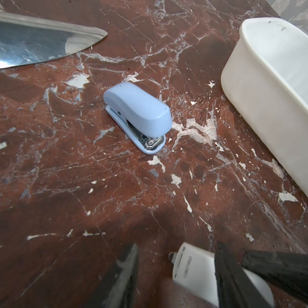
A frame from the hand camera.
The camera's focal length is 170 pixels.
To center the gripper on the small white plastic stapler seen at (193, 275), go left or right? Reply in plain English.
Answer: The lateral correction needed for the small white plastic stapler seen at (193, 275) is to the right.
